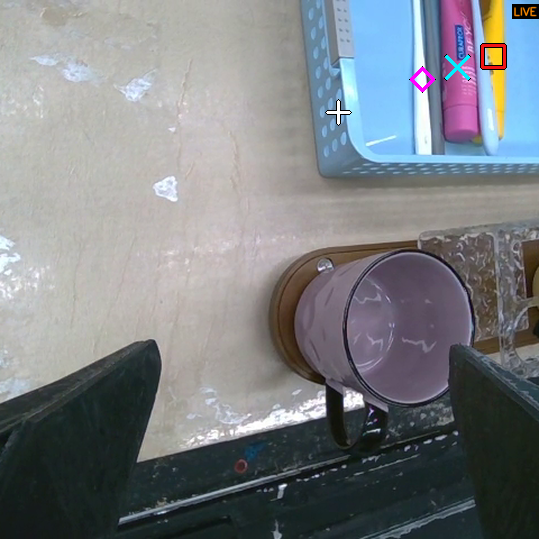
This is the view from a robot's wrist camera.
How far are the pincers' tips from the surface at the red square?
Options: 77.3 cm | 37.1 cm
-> 37.1 cm
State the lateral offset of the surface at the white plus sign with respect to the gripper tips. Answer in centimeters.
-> right by 1.5 cm
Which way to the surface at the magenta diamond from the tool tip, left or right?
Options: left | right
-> right
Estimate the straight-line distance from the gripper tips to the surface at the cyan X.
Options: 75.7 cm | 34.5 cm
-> 34.5 cm
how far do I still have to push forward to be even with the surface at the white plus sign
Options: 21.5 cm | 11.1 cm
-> 21.5 cm
